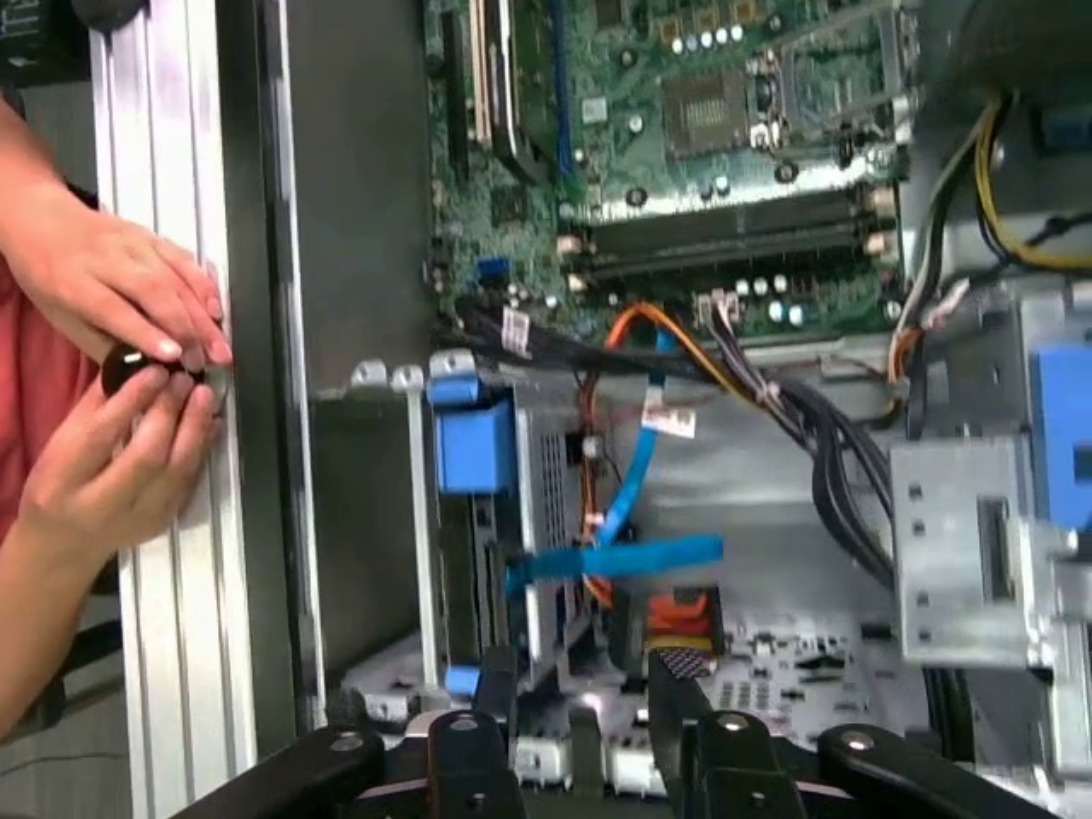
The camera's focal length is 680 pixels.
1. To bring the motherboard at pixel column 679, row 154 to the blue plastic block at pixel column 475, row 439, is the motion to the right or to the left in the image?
Left
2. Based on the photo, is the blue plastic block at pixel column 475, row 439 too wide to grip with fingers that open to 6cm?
No
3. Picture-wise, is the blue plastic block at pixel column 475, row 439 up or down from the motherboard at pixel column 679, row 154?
Down
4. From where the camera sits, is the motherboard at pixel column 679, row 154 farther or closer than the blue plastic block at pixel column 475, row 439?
Farther
